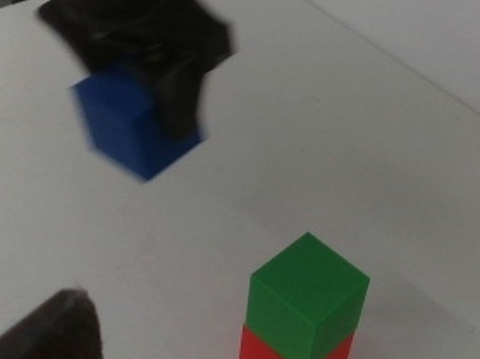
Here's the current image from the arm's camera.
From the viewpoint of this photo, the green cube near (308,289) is forty-four centimetres away.
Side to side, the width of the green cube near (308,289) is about seven centimetres.
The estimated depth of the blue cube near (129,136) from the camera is forty centimetres.
